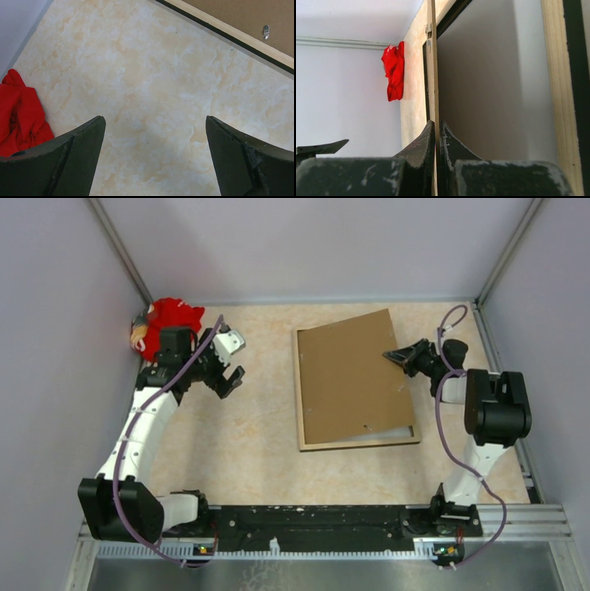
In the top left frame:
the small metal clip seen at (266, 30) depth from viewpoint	31 cm
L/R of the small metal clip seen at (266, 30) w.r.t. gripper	Right
